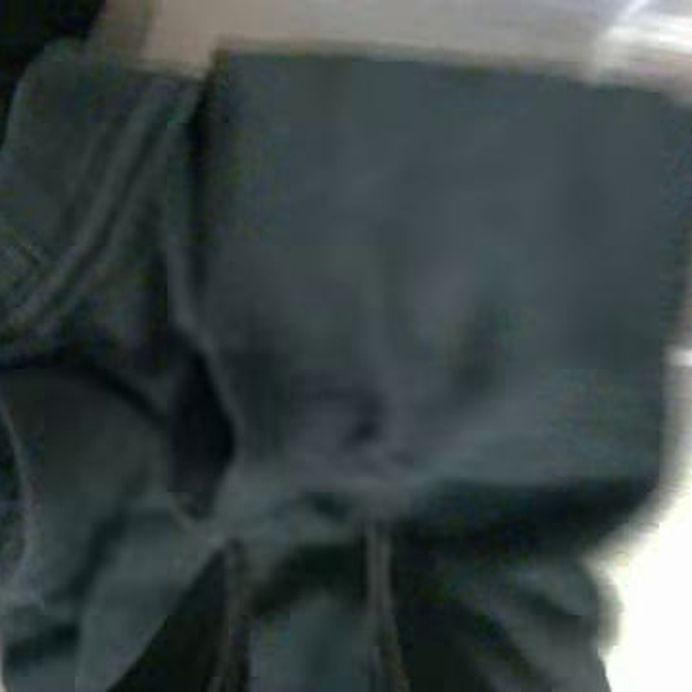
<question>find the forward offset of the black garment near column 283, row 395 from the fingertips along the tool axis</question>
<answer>0.047 metres.</answer>
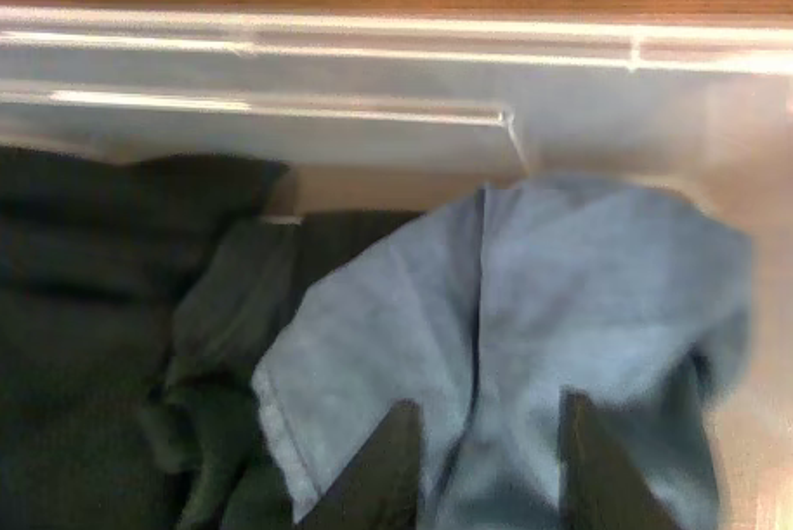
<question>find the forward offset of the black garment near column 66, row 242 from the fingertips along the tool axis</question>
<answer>0.119 metres.</answer>
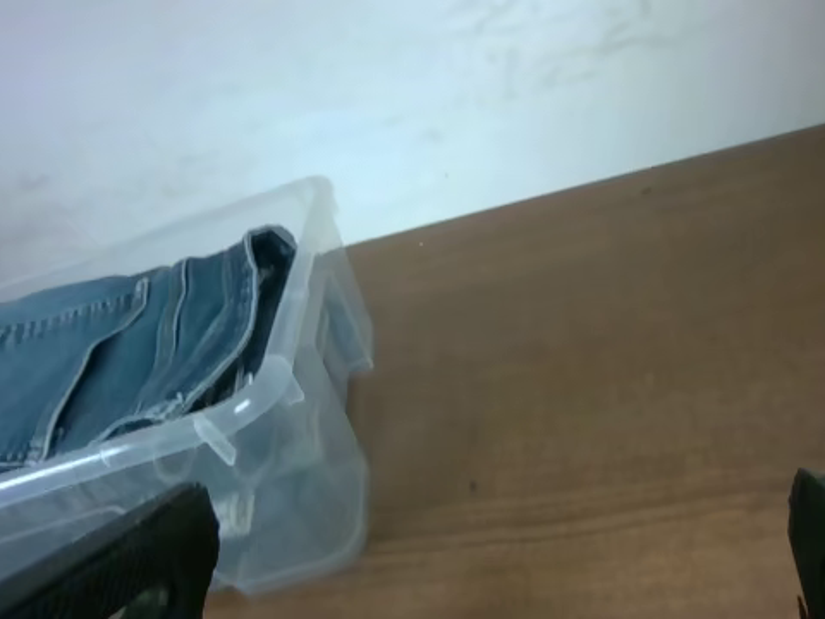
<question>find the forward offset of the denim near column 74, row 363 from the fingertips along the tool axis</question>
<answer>0.236 metres.</answer>
